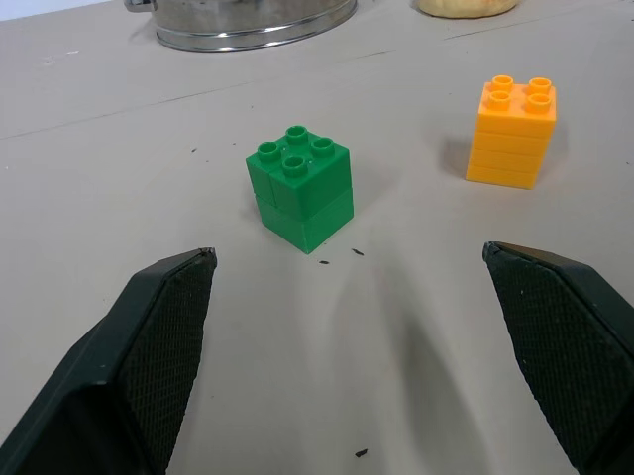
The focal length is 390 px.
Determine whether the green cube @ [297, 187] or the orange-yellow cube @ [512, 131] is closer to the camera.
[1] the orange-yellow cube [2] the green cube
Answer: 2
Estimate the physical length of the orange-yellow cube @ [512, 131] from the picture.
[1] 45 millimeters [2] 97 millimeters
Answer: 1
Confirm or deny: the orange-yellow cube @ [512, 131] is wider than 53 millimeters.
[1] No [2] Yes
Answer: 1
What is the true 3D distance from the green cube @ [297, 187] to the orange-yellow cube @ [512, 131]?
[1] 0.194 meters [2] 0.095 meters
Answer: 2
